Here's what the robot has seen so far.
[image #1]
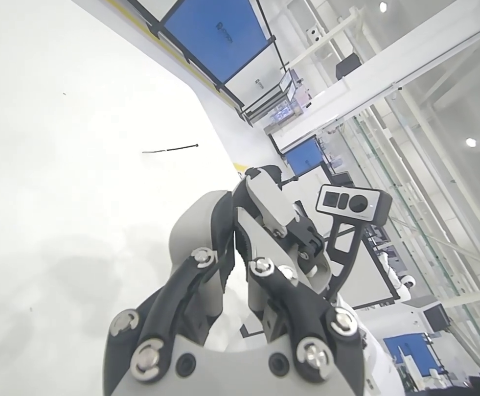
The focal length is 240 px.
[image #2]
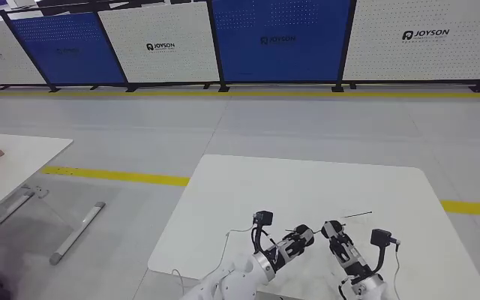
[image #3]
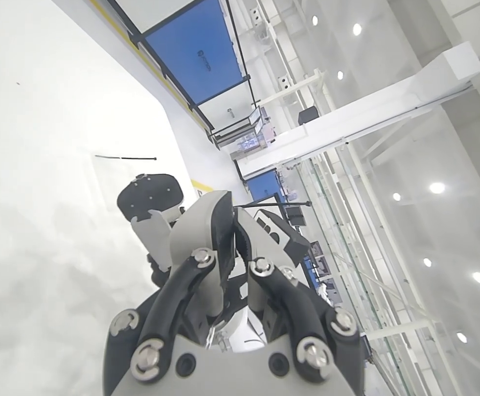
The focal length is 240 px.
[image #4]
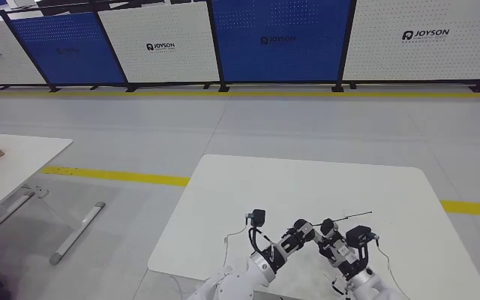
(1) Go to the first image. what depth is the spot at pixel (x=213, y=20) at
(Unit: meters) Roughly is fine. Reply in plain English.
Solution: Looks like 2.1 meters.
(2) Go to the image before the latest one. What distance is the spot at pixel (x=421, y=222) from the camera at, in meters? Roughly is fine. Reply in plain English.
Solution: The spot at pixel (x=421, y=222) sits about 3.9 meters away.
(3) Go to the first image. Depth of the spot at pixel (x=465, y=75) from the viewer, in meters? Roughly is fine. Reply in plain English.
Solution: I'd say 3.2 meters.
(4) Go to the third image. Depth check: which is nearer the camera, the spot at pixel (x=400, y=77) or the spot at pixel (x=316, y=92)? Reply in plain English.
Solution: The spot at pixel (x=400, y=77), I think.
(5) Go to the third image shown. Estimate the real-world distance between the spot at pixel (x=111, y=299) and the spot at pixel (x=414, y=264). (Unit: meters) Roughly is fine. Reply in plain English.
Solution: Close to 5.4 meters.
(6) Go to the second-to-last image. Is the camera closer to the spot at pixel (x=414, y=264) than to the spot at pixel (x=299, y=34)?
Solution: Yep
